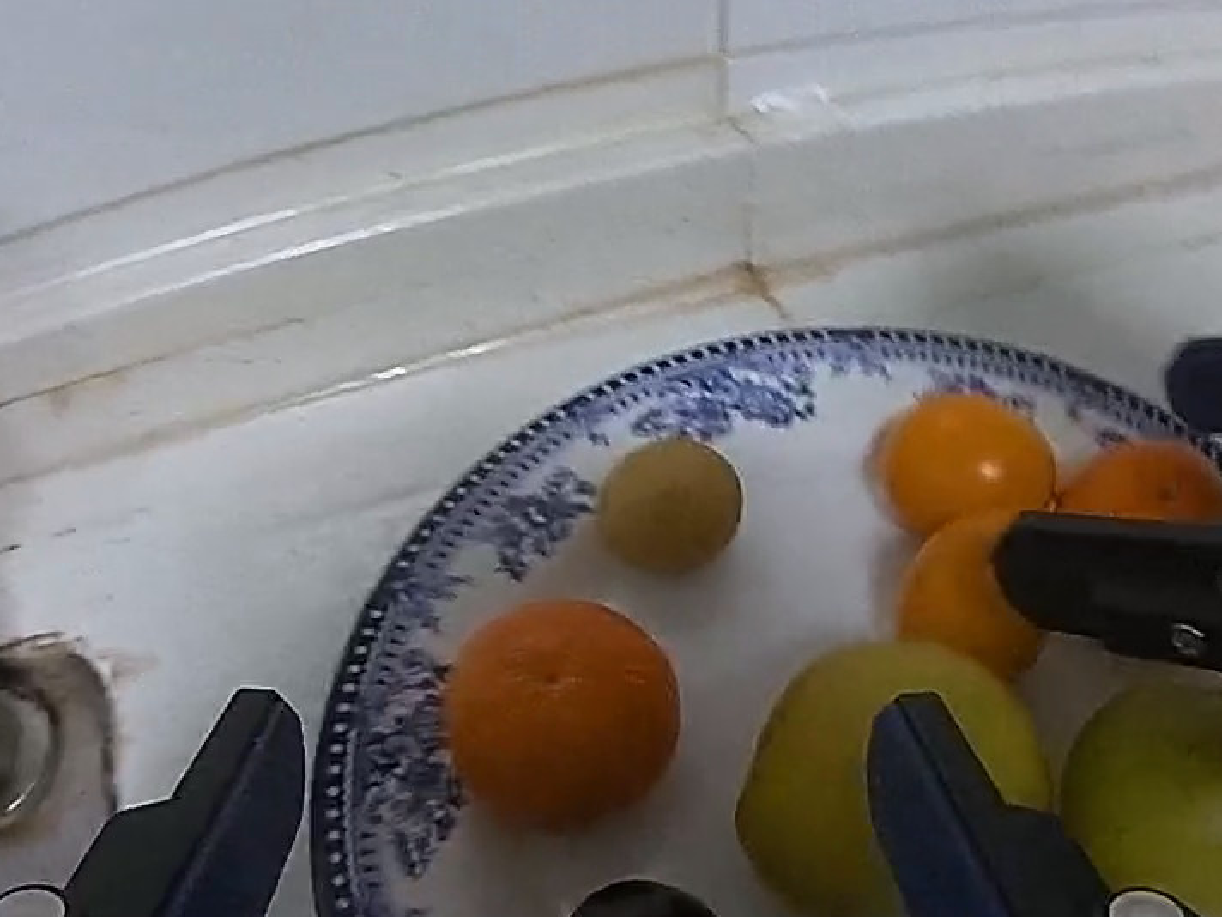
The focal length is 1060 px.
Input: How much distance separates the camera from the orange at pixel (563, 710), in centimeters? Round it.
Output: 16
Input: I need the width of the orange at pixel (563, 710). Give it in centimeters. Round it.
Output: 4
